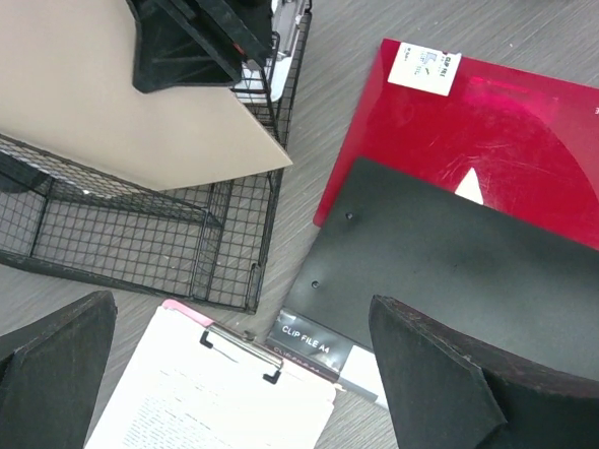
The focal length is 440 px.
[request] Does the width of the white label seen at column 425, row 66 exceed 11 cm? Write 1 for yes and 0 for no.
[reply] 0
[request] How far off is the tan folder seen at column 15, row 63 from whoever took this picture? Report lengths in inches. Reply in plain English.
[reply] The tan folder seen at column 15, row 63 has a depth from the camera of 10.9 in.
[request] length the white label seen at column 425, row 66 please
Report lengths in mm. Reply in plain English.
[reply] Along its longest axis, the white label seen at column 425, row 66 measures 73 mm.
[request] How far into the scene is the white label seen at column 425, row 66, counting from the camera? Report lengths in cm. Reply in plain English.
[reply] Seen from the camera, the white label seen at column 425, row 66 lies at a depth of 52.0 cm.
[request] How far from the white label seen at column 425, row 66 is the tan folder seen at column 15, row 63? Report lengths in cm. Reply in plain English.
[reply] As the crow flies, the tan folder seen at column 15, row 63 to the white label seen at column 425, row 66 is 44.6 cm.
